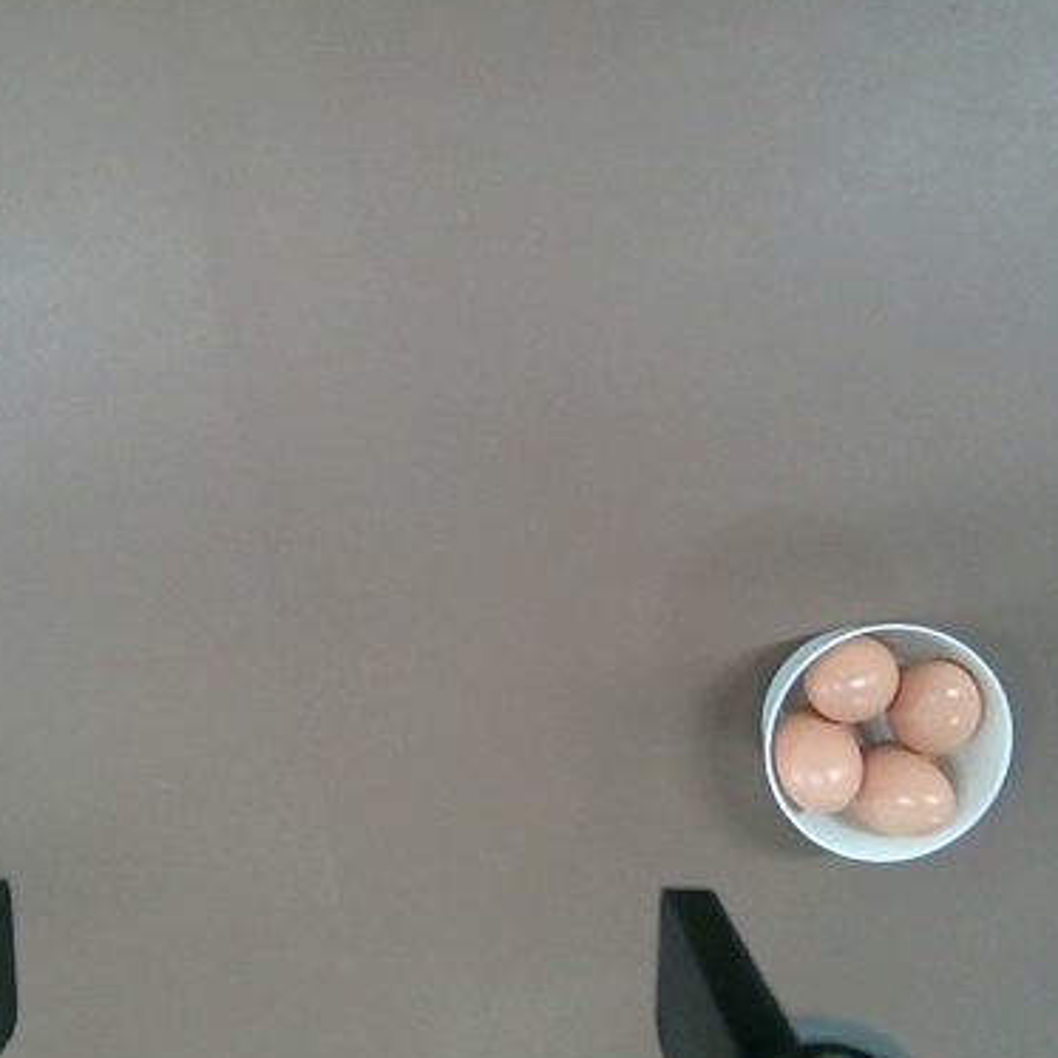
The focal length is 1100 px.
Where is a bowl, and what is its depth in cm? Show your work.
Pixel: (974, 764)
Opposite edges: (887, 625), (887, 860)
Size in pixels = 860 − 625 = 235 px
True size ≈ 11.3 cm
Distance = focal length × true size / size in pixels = 1100 × 11.3 / 235 = 52.9 cm
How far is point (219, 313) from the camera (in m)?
0.55
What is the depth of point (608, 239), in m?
0.54
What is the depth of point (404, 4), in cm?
52.6
